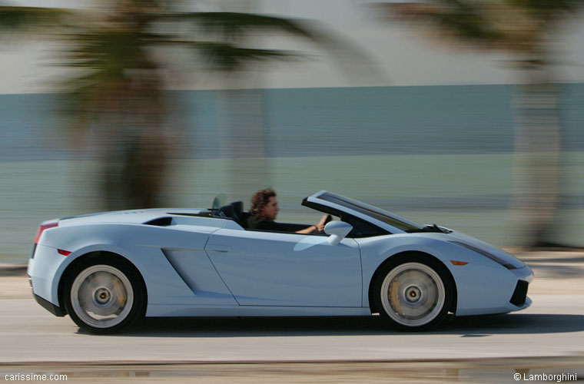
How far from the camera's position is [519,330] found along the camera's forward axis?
10.6 metres

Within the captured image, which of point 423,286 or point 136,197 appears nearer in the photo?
point 423,286

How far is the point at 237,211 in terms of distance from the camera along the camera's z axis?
11492 mm

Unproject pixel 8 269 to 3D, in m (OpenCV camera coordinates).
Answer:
(-3.53, 0.97, 18.66)

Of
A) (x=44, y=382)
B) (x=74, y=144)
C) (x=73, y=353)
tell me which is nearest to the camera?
(x=44, y=382)

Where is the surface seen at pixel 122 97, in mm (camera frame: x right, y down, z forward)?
(-2010, -1116, 17812)

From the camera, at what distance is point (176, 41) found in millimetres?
17922

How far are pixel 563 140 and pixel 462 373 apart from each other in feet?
43.0

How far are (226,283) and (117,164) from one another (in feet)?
28.5

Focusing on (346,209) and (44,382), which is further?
(346,209)

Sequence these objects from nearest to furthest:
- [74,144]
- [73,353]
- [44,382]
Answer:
[44,382]
[73,353]
[74,144]

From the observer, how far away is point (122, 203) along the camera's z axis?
746 inches

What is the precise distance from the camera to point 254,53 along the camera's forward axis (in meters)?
17.7

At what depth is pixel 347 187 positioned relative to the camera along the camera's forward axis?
49.3 meters

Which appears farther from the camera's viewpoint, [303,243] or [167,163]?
[167,163]

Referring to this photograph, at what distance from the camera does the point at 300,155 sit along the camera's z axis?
75437 millimetres

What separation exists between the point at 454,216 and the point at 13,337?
71.9ft

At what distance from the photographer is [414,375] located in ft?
26.7

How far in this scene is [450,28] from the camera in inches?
758

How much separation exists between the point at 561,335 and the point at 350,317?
1.98 m

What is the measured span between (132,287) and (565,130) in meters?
12.2

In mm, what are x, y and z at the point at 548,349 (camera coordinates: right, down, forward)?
(1614, 995, 9461)

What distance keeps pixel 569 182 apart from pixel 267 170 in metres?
24.4
